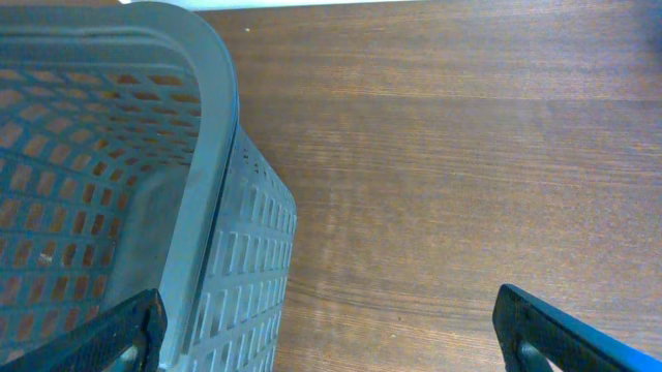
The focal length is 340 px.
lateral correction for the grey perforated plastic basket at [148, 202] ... left
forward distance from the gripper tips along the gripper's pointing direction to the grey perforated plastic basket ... 13 inches
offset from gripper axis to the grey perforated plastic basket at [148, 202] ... left by 10 inches and down by 6 inches
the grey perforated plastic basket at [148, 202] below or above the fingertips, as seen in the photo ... above
